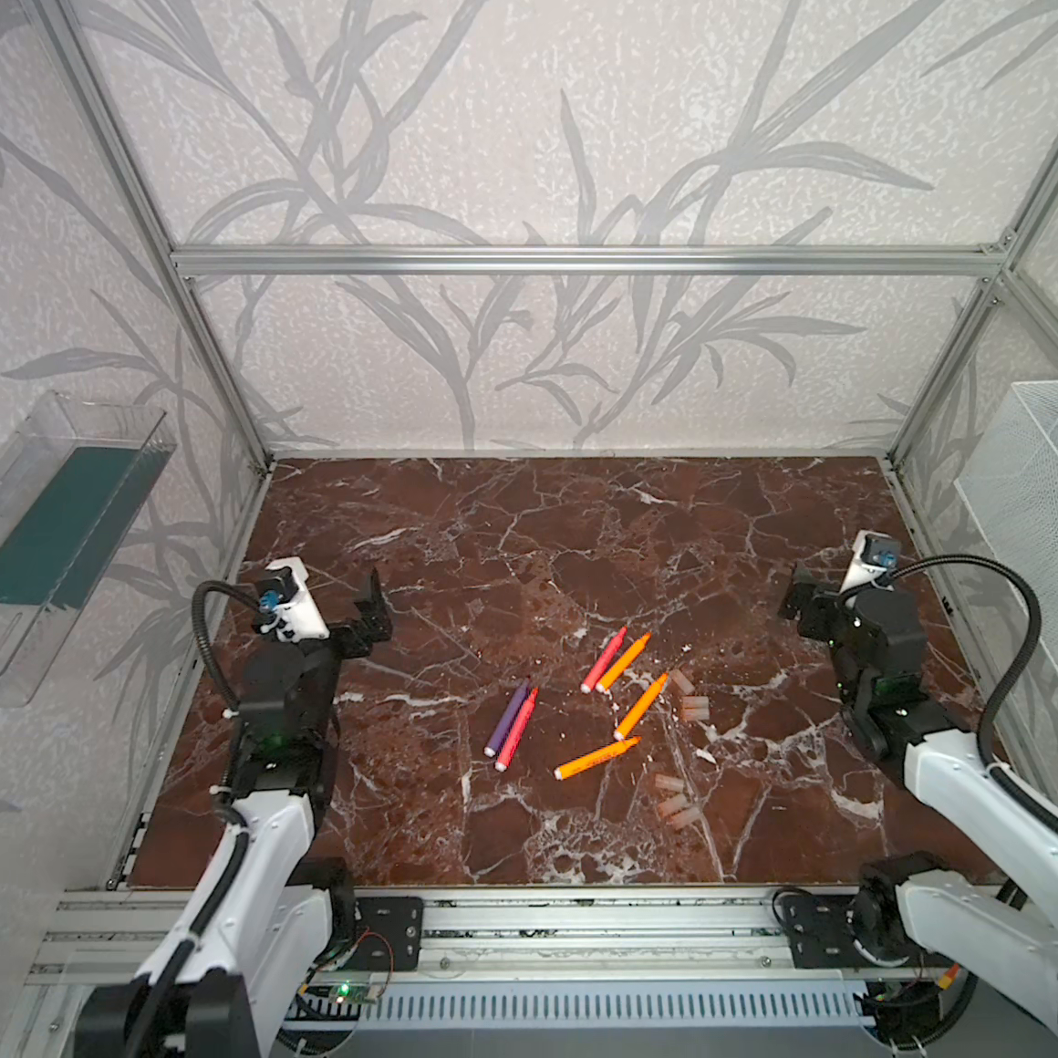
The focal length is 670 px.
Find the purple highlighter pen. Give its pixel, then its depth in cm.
(517, 696), 92.9 cm
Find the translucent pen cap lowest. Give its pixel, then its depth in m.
(676, 805), 0.841 m
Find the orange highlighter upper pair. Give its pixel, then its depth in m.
(604, 683), 0.944 m
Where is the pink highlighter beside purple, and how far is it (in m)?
(528, 710), 0.915 m
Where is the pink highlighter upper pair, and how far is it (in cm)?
(621, 633), 99.9 cm
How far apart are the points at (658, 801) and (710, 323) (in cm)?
72.2
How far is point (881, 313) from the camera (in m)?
1.070
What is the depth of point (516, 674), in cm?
96.1
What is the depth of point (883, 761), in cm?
63.4
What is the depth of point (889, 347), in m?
1.119
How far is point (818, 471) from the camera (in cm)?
122.5
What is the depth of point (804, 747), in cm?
89.5
